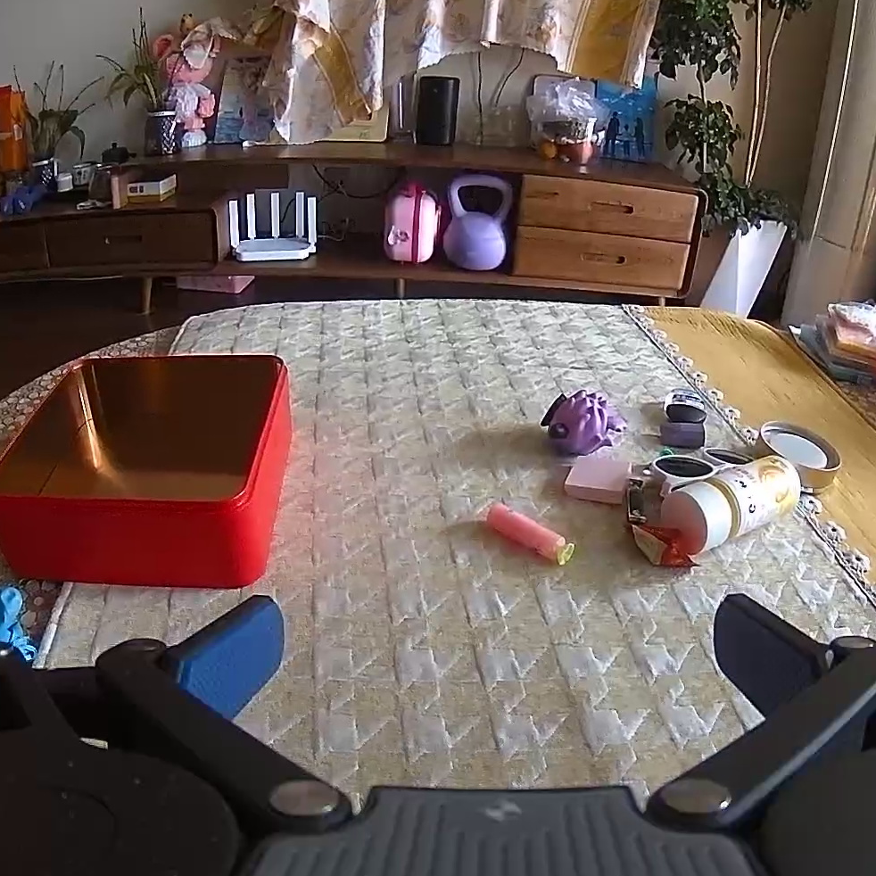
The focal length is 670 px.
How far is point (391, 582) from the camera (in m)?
0.385
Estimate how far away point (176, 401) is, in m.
0.484
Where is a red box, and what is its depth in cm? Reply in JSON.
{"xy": [148, 469], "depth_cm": 46.2}
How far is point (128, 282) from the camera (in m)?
1.972
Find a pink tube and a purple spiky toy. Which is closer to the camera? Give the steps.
Pink tube: at (505, 522), depth ≈ 42.5 cm
Purple spiky toy: at (579, 425), depth ≈ 49.2 cm
Depths: 42.5 < 49.2
Closer to the camera: pink tube
